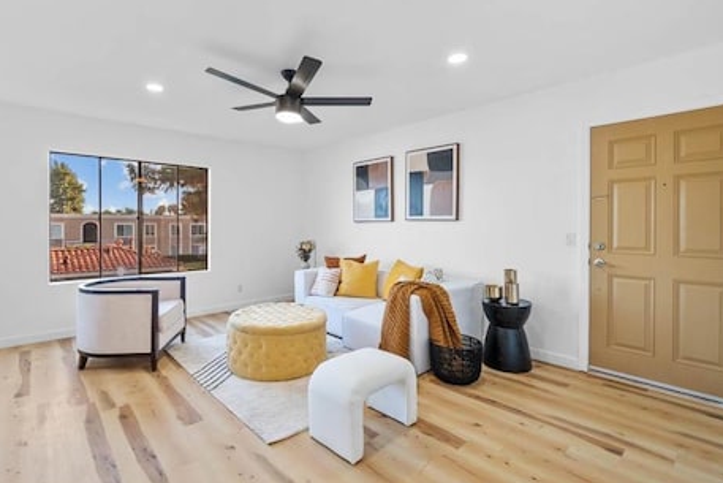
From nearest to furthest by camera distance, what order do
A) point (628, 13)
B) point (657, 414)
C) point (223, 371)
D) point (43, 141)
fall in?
1. point (628, 13)
2. point (657, 414)
3. point (223, 371)
4. point (43, 141)

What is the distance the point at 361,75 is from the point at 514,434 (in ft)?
9.09

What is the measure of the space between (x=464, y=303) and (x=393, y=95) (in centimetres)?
206

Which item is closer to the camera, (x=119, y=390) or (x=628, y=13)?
(x=628, y=13)

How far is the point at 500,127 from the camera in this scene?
12.5 feet

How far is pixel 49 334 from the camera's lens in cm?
393

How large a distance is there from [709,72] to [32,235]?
604 centimetres

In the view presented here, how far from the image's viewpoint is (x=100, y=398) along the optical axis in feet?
8.82

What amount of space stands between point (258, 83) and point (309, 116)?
0.58 metres

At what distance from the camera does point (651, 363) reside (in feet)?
10.1

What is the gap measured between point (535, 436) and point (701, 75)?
2.71 metres

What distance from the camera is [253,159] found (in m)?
5.56

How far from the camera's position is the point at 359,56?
108 inches

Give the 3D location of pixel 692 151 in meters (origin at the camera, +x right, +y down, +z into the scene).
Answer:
(2.34, -0.65, 2.86)

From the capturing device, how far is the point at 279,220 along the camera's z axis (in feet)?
19.5

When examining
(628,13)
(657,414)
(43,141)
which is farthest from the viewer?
(43,141)

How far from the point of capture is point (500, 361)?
132 inches

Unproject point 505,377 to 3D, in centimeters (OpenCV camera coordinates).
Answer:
(115, 110, 322)

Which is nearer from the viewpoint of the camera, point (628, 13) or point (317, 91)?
point (628, 13)

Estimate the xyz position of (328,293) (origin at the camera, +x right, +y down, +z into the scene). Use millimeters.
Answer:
(-415, 607, 4501)

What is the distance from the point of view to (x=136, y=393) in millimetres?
2779

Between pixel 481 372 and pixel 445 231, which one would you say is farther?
pixel 445 231

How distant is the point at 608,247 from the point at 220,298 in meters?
4.58
